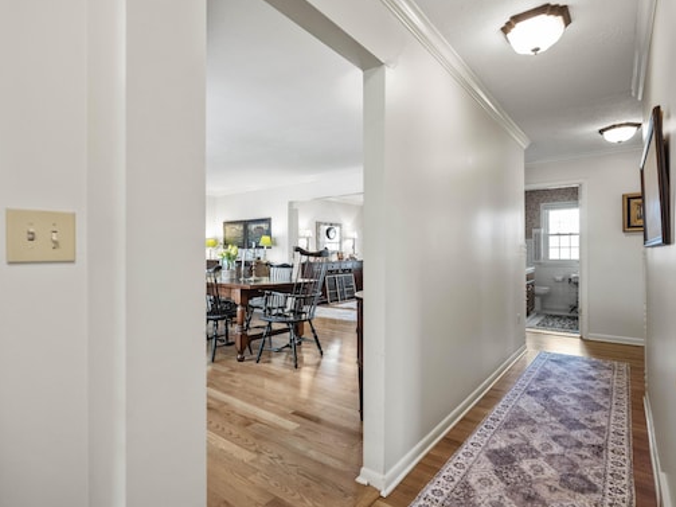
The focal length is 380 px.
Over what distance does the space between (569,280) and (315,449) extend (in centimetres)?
660

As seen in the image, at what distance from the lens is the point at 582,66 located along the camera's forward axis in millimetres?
2668

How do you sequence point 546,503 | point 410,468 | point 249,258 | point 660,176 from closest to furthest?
point 660,176
point 546,503
point 410,468
point 249,258

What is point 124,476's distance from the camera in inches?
36.5

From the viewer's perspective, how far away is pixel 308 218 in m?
9.65

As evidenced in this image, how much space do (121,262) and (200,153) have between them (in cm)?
37

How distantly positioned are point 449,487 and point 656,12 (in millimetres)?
2513

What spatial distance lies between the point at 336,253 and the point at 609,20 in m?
8.17

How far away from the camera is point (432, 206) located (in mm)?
2311

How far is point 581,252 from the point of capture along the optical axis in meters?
5.09

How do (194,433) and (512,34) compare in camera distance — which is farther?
(512,34)

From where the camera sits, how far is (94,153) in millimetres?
923

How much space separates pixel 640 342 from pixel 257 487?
4.98 meters

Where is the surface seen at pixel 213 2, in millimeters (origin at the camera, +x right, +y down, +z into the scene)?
(-660, -1329, 2030)

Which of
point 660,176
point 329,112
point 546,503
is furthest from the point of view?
point 329,112

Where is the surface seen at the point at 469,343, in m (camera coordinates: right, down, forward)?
(1.00, 0.68, 2.87)

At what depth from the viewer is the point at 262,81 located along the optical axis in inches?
119

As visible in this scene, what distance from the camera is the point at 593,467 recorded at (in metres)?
2.00

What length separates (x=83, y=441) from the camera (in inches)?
36.3

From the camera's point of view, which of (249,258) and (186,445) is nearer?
(186,445)

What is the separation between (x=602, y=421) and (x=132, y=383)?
2898 millimetres

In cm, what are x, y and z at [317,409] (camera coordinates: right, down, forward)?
(-15, 114, 276)

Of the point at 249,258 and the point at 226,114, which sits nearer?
the point at 226,114
